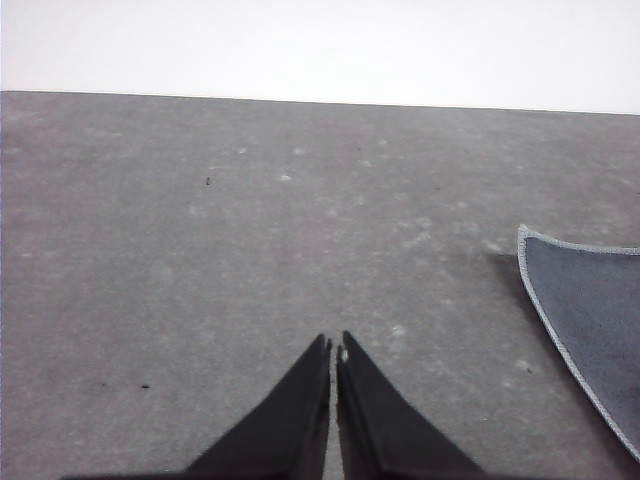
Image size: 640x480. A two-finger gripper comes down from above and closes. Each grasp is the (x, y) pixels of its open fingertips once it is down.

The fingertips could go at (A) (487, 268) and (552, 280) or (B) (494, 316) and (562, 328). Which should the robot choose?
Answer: A

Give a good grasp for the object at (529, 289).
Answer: [[497, 270], [541, 278]]

